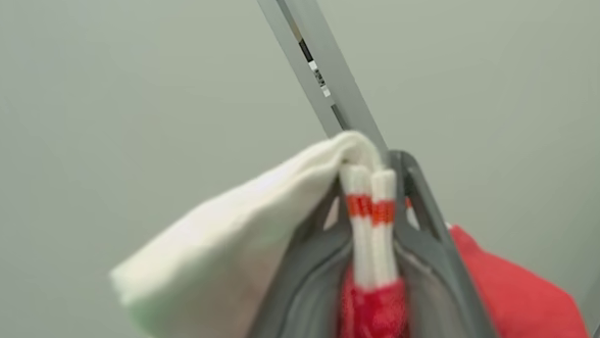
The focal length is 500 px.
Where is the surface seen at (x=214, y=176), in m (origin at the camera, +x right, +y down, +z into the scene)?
(-0.094, 0.008, 0.581)

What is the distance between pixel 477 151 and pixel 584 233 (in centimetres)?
37.5

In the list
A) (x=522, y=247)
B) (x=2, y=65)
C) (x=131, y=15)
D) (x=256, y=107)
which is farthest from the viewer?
(x=522, y=247)

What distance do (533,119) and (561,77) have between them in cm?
16.4

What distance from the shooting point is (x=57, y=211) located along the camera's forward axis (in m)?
0.490

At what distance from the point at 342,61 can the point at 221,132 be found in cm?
21.0

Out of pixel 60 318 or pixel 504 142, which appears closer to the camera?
pixel 60 318

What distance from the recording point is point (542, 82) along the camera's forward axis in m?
0.965

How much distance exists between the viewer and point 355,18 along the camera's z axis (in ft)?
2.334

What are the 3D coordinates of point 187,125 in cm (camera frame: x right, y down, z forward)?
(-12.3, -4.9, 56.8)

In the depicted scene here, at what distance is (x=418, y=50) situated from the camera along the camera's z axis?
777 millimetres

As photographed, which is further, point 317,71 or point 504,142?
point 504,142

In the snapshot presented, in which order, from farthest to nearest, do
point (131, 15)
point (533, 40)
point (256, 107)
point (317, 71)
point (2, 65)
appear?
point (533, 40)
point (317, 71)
point (256, 107)
point (131, 15)
point (2, 65)

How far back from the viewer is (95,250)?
0.504 metres

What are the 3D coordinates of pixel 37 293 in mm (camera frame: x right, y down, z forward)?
(-232, 111, 474)

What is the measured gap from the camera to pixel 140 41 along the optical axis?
0.547 meters

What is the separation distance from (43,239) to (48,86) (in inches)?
5.64

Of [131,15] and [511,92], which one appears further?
[511,92]

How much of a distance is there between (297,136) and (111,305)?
0.286 meters

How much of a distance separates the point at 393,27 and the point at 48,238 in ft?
1.770

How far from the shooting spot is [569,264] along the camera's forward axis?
95.2 centimetres

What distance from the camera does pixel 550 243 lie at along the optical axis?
924 millimetres

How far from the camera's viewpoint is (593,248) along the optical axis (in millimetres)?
1012
